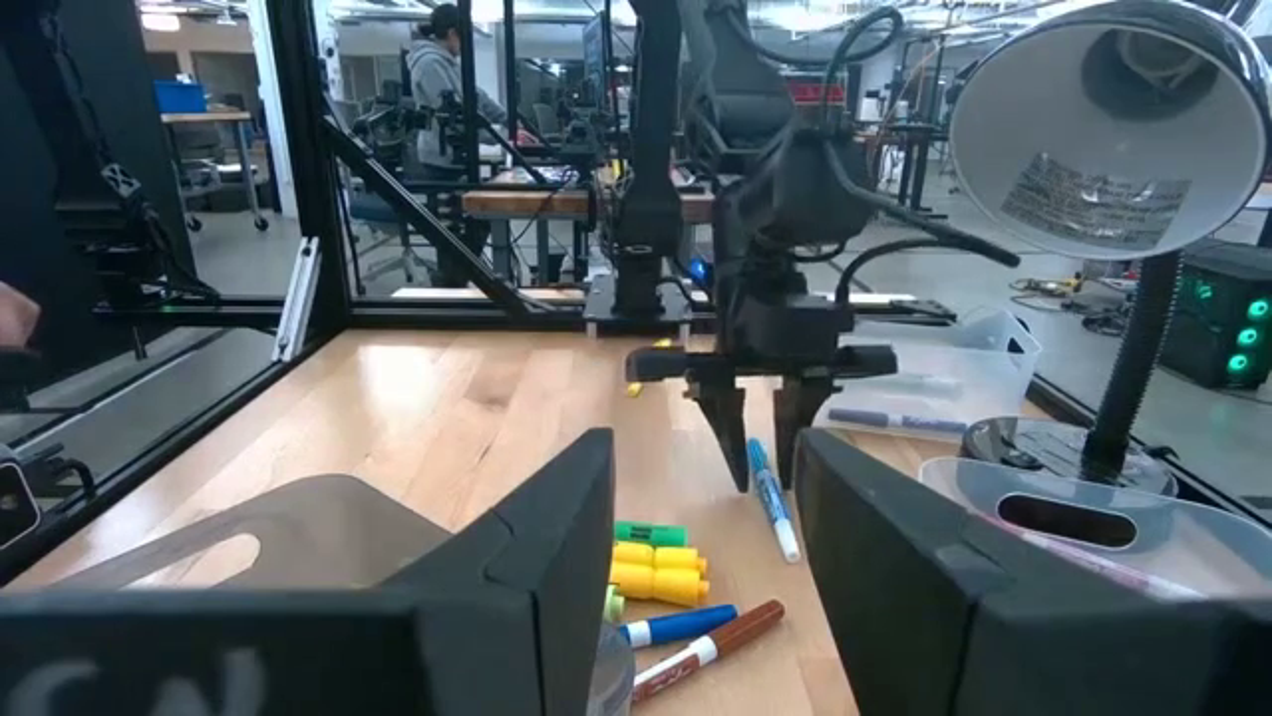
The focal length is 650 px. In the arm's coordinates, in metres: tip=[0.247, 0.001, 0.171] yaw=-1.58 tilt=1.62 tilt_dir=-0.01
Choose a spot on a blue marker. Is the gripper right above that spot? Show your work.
Blue marker: at (770, 504)
Spot straight below the gripper: below the image
Gap right in the image ≈ 0.085 m
Gap up in the image ≈ 0.290 m
Image right, in the arm's axes = (cos(yaw), sin(yaw)) = (cos(-1.58), sin(-1.58)) = (-0.009, -1.000)
Image up, in the arm's axes = (-sin(yaw), cos(yaw)) = (1.000, -0.009)
Move = gap right × image right + gap up × image up = 0.085 × (-0.009, -1.000) + 0.290 × (1.000, -0.009) = (0.289, -0.088) m
New position = tip + move = (0.247, 0.001) + (0.289, -0.088) = (0.536, -0.087) m
Distance to move = √(0.289² + (-0.088)²) = 0.302 m
Lined up (within 0.02 m)? 0.302 ≥ 0.02, so no
